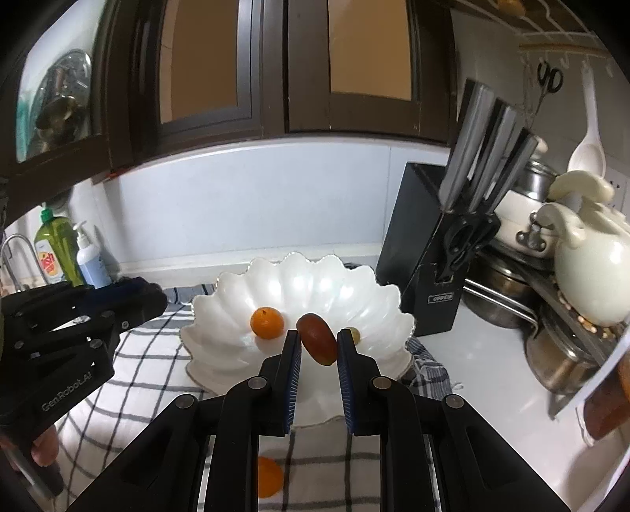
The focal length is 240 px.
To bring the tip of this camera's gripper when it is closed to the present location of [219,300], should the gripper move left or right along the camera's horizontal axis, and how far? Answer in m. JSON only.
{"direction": "left", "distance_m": 0.146}

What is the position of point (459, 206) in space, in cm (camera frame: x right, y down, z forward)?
(14.7, -6.7, 21.7)

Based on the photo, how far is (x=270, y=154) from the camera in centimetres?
35.3

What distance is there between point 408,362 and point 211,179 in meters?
0.39

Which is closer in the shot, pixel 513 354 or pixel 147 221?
pixel 513 354

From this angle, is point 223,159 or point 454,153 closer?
point 454,153

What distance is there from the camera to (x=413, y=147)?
1.241 ft

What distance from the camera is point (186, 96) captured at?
1.250ft

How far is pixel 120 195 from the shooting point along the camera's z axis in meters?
0.34

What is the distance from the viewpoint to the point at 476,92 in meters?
0.12

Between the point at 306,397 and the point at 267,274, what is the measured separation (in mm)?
208

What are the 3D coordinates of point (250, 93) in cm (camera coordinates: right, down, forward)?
(-14.5, -37.7, 40.2)

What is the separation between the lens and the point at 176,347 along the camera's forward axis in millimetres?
313

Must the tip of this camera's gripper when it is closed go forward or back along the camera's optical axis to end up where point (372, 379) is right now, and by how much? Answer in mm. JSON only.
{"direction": "back", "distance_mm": 49}

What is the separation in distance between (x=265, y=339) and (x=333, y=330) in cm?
9.7

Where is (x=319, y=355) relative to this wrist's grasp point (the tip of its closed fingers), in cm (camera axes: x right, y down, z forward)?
(0.0, 0.6, -1.2)

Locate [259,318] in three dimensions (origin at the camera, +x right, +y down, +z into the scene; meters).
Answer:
(-0.079, 0.064, 0.316)

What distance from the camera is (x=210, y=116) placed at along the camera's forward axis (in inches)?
16.36

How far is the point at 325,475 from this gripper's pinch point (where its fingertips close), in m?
0.17

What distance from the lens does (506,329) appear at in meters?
0.32

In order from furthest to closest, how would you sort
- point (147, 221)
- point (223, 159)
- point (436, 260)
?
point (147, 221), point (223, 159), point (436, 260)

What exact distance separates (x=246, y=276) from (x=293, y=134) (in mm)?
268

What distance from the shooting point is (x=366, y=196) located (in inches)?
16.09

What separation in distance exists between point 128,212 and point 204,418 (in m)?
0.48

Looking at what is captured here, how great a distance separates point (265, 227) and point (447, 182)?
1.015ft

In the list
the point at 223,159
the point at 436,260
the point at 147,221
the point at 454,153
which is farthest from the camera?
the point at 147,221

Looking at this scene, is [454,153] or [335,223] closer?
[454,153]
